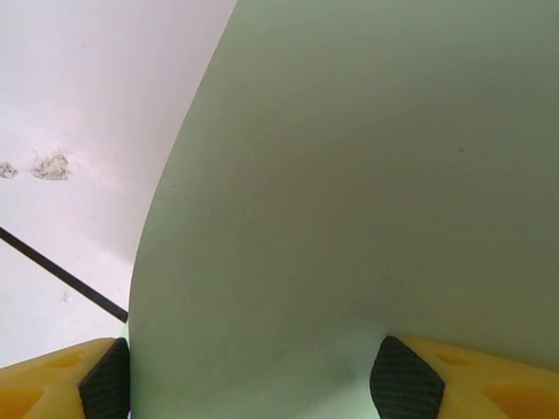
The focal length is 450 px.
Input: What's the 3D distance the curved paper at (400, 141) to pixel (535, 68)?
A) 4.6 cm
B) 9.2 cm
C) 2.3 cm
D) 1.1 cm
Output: C
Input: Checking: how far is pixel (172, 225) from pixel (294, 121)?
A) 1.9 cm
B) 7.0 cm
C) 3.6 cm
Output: C
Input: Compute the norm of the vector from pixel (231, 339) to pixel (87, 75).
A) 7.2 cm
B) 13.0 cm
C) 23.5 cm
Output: A
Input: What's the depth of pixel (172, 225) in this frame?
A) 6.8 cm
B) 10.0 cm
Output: B
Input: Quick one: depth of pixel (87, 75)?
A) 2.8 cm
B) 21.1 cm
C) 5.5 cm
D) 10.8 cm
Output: D
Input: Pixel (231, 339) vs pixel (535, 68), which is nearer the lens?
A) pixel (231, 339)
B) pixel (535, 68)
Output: B
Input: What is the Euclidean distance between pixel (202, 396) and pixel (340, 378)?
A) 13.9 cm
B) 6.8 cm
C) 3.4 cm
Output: C
